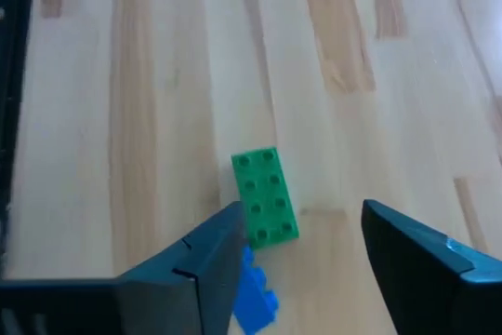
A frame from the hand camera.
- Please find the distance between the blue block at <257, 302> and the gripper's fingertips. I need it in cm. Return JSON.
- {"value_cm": 8.4}
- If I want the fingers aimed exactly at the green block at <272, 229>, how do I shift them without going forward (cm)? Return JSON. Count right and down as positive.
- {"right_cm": -1.6, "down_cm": 4.7}
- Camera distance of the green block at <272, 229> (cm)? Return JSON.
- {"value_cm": 18.7}
